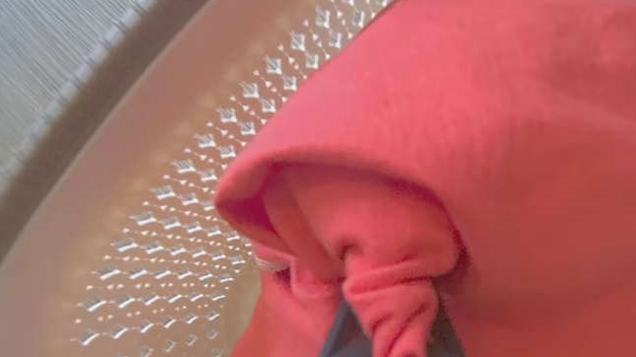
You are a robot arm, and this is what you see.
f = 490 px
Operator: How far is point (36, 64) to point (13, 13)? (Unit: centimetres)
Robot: approx. 4.5 cm
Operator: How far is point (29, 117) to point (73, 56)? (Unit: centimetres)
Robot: approx. 5.3 cm
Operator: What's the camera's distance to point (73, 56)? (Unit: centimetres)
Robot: approx. 36.8 cm
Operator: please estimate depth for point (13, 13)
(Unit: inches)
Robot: approx. 15.3 in
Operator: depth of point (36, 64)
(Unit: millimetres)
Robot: approx. 377 mm
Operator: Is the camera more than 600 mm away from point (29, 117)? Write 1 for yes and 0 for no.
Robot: 0
